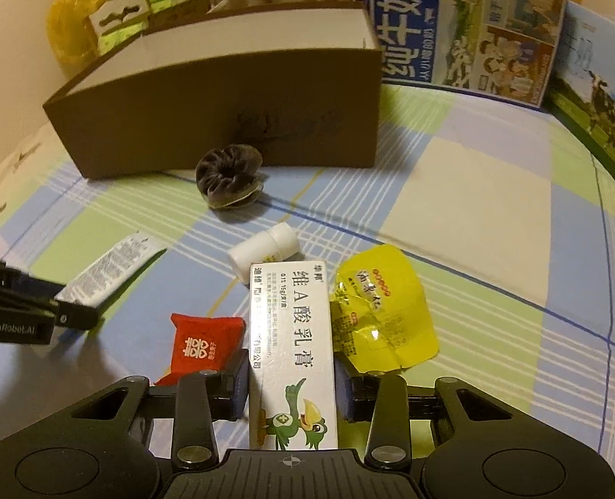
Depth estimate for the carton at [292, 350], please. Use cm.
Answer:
12.9 centimetres.
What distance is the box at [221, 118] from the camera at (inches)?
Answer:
10.7 inches.
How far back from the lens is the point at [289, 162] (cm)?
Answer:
30.7 centimetres.
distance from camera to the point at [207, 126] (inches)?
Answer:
11.0 inches.
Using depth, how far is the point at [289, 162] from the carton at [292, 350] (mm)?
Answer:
217 millimetres.
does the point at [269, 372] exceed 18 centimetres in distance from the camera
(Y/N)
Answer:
N.
